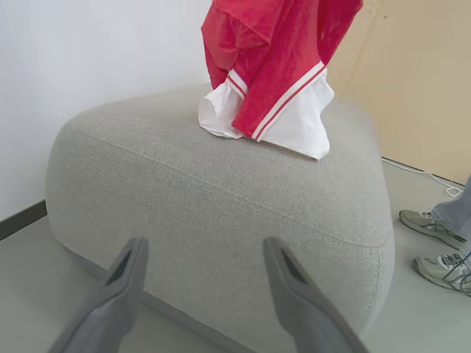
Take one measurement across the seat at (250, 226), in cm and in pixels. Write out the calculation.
Physical size ≈ 52.9 cm
Opposite edges: (46, 203), (395, 244)
Size in pixels = √((395 − 46)² + (244 − 203)²) = 351 px
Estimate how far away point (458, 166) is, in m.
1.563
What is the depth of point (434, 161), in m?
1.599
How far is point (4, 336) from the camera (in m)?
0.476
